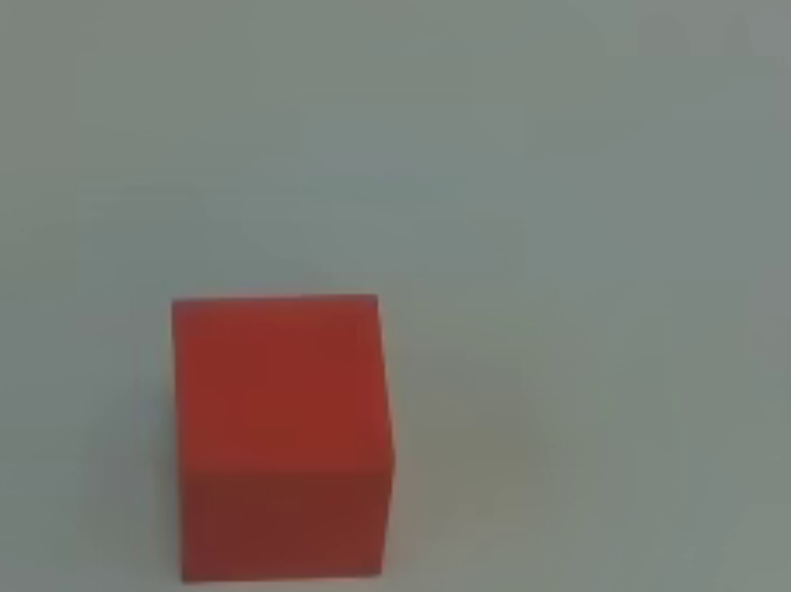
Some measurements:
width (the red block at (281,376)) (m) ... 0.038
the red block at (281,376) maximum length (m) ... 0.053
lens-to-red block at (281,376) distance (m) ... 0.387
